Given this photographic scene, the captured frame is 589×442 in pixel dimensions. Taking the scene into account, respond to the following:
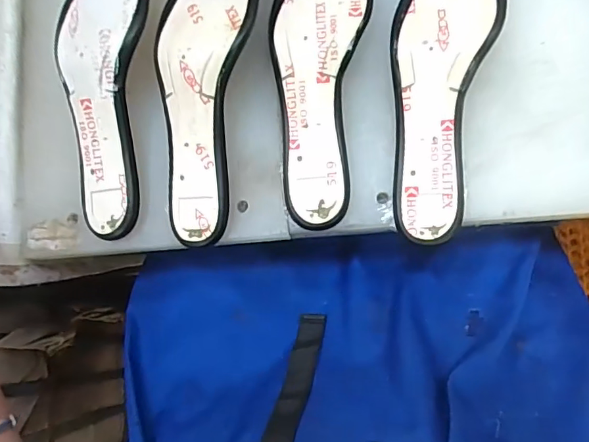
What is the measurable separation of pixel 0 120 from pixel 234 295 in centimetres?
27.1

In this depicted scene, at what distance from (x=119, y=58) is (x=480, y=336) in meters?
0.379

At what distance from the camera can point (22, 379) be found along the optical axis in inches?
26.76

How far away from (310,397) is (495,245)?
232 mm

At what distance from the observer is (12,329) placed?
2.198ft

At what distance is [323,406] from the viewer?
35.2 centimetres

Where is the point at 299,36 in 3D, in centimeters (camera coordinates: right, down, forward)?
(0.4, -14.9, 40.4)

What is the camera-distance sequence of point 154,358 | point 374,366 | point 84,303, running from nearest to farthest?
point 374,366
point 154,358
point 84,303

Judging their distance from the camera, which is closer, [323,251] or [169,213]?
[169,213]

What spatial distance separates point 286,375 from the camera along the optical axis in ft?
1.305

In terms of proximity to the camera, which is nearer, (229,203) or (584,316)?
(229,203)

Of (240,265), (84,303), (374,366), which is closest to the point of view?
(374,366)

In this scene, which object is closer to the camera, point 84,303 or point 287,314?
point 287,314

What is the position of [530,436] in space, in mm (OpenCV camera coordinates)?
(164, 149, 331)

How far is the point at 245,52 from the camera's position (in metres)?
0.394

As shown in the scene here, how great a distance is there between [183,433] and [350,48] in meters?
0.342

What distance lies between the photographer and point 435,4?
0.400 m

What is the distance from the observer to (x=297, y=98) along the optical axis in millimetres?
406

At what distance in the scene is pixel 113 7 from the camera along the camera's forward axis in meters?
0.409

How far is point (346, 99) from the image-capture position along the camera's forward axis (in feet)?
1.346

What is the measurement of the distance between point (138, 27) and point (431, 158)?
26.2 centimetres

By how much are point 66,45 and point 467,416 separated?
1.404ft

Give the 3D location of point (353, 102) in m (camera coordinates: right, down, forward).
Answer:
(0.049, -0.098, 0.411)
